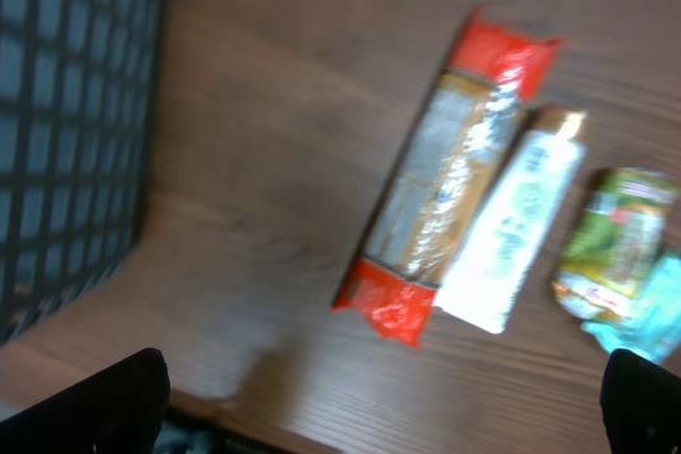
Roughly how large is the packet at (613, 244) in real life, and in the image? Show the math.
Actual size ≈ 14.3 cm
Edge pixels: (584, 319), (643, 170)
Size in the image = √((643 − 584)² + (319 − 170)²) = 160 px
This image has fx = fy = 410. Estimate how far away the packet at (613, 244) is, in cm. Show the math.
Depth = focal length × actual size ÷ size in the image = 410 × 14.3 ÷ 160 = 36.6 cm
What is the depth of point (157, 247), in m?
0.393
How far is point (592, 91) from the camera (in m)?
0.388
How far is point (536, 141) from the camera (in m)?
0.353
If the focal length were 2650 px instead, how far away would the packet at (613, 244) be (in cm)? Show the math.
Depth = focal length × actual size ÷ size in the image = 2650 × 14.3 ÷ 160 = 236.8 cm
